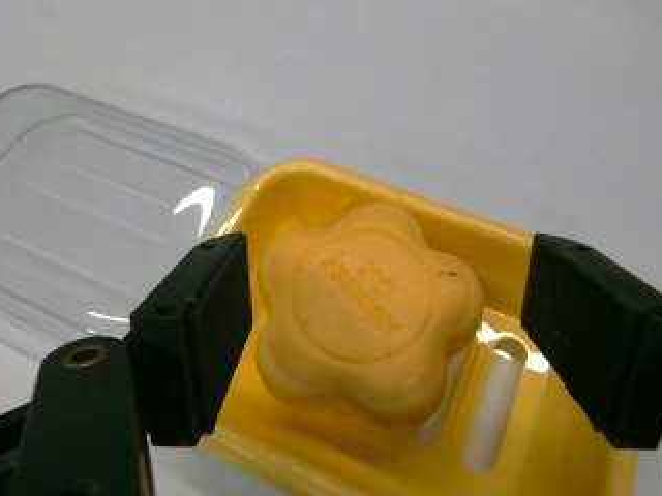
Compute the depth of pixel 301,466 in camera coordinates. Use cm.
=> Around 10.8 cm.
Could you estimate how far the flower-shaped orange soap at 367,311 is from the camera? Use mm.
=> Approximately 115 mm.
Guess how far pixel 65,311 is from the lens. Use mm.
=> 173 mm from the camera.
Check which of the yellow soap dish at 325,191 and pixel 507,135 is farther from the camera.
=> Pixel 507,135 is further.
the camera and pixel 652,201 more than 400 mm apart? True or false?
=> False
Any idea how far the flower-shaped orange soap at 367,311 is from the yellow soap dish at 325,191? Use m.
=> I'd say 0.053 m.
